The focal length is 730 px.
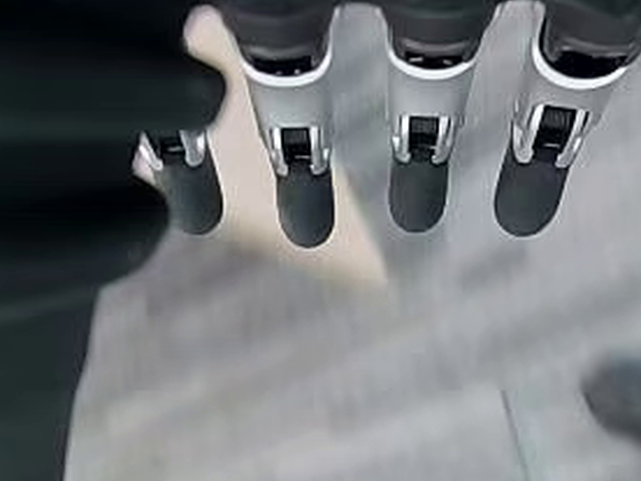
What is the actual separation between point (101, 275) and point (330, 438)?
669mm

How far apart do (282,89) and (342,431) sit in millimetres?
594

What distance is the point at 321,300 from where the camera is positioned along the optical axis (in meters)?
0.75

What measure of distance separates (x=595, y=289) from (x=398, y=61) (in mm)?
526

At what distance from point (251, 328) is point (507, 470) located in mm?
308

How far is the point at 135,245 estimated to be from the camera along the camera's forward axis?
0.07 meters

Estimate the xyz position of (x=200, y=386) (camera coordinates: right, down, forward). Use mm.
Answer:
(-135, 164, 809)

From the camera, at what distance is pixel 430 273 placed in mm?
694

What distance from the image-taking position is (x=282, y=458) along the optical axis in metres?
0.73

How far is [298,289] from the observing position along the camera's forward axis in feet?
2.51

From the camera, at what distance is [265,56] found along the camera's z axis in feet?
0.44

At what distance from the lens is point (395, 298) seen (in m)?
0.71

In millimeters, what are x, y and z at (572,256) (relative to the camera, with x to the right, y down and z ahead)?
(209, 16, 632)

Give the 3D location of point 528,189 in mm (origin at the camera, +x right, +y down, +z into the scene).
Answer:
(48, -11, 178)

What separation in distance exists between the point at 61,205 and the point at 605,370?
60.1 centimetres

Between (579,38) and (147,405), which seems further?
(147,405)

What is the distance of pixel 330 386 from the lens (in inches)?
28.37

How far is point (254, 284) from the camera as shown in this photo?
79.8cm
